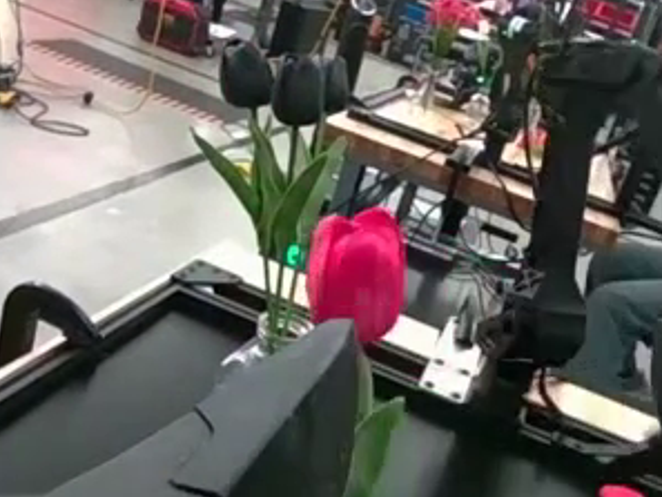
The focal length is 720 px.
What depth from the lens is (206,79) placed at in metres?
5.094

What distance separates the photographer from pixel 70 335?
0.693 meters

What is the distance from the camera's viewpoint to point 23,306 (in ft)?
2.309

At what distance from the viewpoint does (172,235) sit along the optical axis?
297.1 cm

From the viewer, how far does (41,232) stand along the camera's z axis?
107.46 inches

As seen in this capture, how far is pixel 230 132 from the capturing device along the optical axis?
13.965 feet

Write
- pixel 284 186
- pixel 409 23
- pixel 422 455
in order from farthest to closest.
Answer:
pixel 409 23, pixel 422 455, pixel 284 186

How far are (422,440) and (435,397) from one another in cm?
6.0

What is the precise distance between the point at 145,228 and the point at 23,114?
3.763 ft

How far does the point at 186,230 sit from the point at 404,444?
8.024ft

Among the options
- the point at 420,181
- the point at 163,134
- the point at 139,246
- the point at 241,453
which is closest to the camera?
the point at 241,453

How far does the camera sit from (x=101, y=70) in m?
4.610

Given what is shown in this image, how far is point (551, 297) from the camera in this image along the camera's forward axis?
0.692 metres

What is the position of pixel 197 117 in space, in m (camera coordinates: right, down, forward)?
(-0.753, -0.765, 4.353)

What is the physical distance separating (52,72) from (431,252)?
8.705 ft

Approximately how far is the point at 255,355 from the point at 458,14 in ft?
5.741

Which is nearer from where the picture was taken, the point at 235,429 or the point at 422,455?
the point at 235,429

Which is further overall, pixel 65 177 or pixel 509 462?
pixel 65 177

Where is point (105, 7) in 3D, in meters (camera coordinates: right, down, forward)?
(-1.711, -1.870, 5.885)

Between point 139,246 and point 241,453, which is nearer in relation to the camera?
point 241,453

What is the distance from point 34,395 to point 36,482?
0.098m

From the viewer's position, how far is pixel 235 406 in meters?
0.078

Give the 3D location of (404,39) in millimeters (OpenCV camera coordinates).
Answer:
(549, -1536, 5247)
